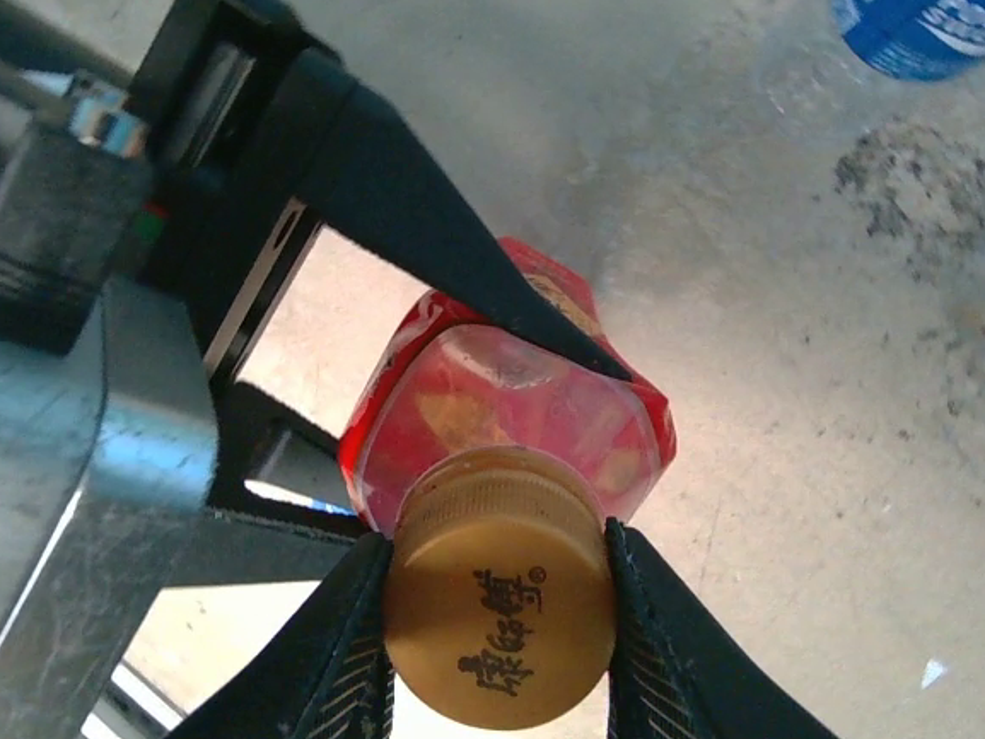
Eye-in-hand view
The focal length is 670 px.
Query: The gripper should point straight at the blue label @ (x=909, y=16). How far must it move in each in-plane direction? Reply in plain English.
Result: It needs 5.0 inches to the right and 2.6 inches up.
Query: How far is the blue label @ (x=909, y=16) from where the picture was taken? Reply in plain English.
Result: Estimated at 8.1 inches.
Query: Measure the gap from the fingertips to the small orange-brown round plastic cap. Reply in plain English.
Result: That's about 0.6 inches.
